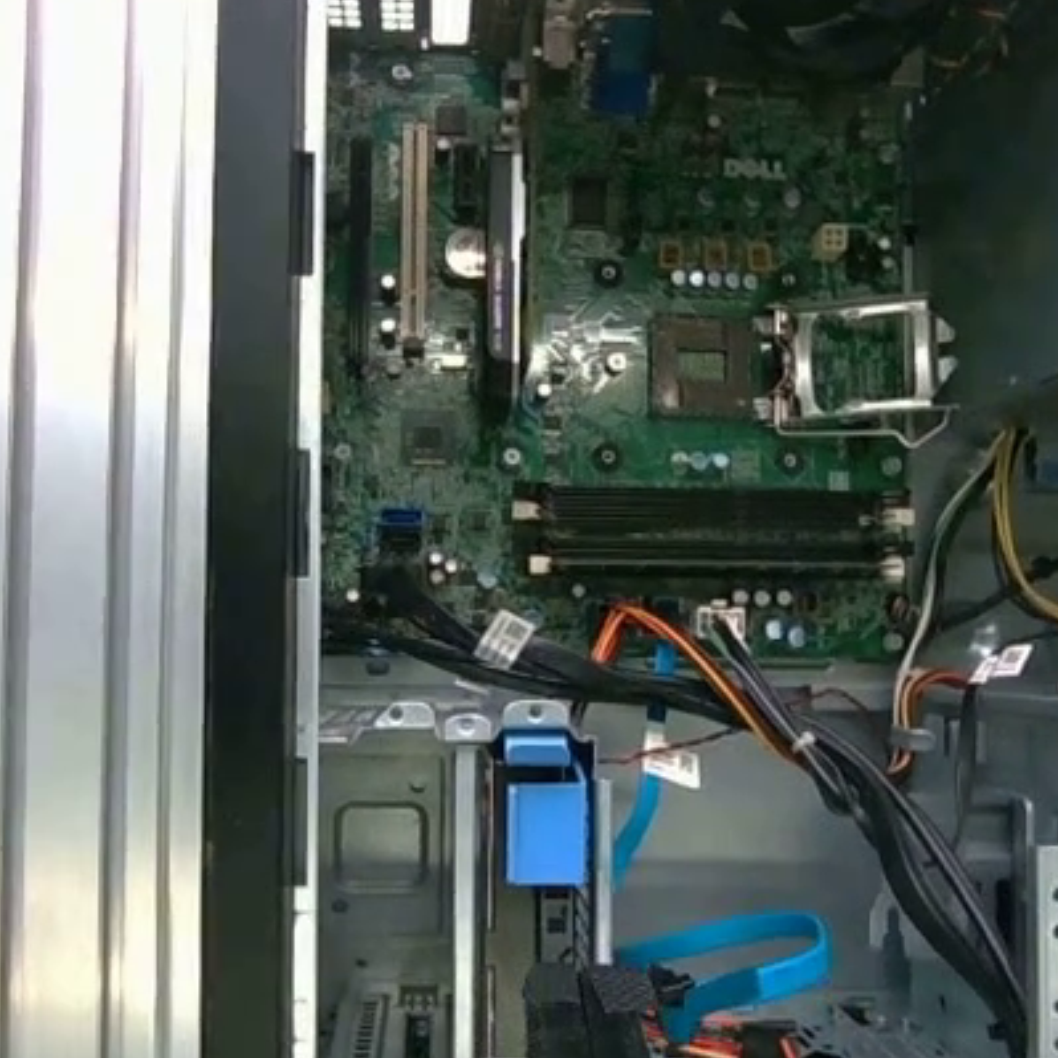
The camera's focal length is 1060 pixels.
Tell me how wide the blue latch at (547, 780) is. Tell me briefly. Probably around 22 mm.
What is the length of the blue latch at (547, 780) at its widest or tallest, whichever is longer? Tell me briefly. 40 mm or so.
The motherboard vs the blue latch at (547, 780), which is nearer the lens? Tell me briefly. Should be the blue latch.
